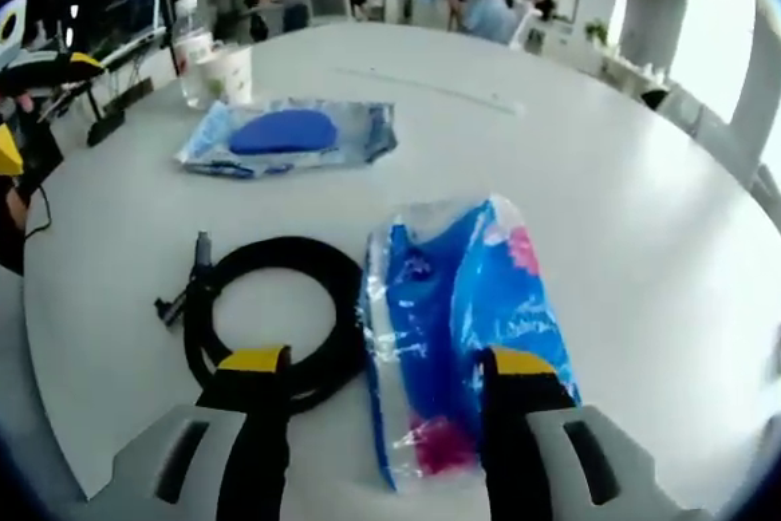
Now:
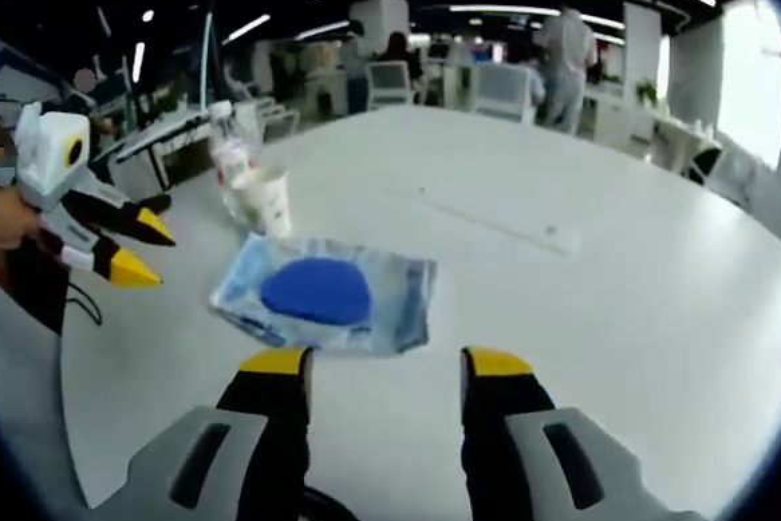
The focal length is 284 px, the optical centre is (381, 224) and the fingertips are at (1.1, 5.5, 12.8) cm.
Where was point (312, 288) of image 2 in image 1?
[279, 130]
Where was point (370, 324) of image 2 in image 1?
[339, 146]
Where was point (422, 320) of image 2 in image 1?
[388, 133]
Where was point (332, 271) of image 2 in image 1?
[297, 117]
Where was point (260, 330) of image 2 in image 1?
[230, 168]
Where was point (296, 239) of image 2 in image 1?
[259, 103]
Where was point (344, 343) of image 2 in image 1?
[316, 160]
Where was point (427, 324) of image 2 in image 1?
[393, 135]
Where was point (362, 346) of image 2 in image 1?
[333, 160]
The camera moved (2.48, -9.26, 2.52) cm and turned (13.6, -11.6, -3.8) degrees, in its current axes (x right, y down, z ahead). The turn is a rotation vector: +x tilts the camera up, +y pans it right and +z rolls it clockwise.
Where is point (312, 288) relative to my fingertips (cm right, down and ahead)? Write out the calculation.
Match in image 1: (279, 130)
Lens distortion: too large to triangulate
Depth: about 25.5 cm
Right of the camera: about -6.4 cm
Down from the camera: about 6.0 cm
Offset = (right, down, depth) - fingertips = (-6.4, 6.0, 25.5) - (1.1, 5.5, 12.8) = (-7.5, 0.5, 12.7) cm
Between the fingers? no
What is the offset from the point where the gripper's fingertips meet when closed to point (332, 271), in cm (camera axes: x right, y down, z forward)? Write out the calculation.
Match in image 1: (297, 117)
Lens distortion: too large to triangulate
Depth: about 27.3 cm
Right of the camera = (x - centre x) * depth / focal length = (332 - 381) * 27.3 / 284 = -4.7 cm
Down from the camera = (y - centre y) * depth / focal length = (271 - 224) * 27.3 / 284 = 4.5 cm
Offset = (right, down, depth) - fingertips = (-4.7, 4.5, 27.3) - (1.1, 5.5, 12.8) = (-5.8, -1.0, 14.5) cm
Between the fingers? no
